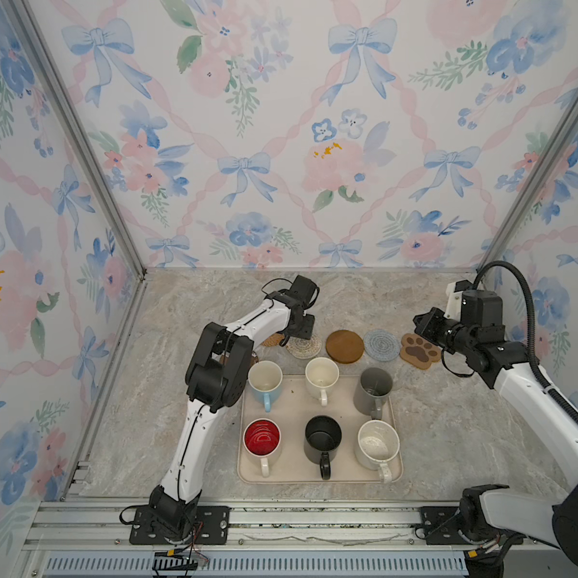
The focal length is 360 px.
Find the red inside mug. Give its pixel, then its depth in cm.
(262, 436), 84.9 cm
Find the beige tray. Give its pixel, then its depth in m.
(291, 466), 0.833 m
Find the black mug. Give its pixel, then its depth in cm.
(321, 439), 86.0 cm
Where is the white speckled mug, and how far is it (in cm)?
(377, 442), 85.2 cm
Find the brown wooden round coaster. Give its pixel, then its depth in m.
(344, 346), 1.042 m
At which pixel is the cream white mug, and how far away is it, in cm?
(321, 373), 92.8 cm
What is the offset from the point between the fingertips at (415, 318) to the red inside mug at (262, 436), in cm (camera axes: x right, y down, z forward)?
-35.8, 27.9, 0.9
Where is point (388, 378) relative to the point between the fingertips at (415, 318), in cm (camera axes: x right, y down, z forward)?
-5.9, 14.4, 1.5
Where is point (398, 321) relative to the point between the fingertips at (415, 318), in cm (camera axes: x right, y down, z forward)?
3.7, 1.7, 26.2
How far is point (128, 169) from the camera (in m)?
0.98
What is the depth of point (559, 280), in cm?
92.6
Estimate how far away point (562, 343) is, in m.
0.91
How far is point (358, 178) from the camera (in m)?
1.02
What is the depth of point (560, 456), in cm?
46.4
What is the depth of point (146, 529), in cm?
74.7
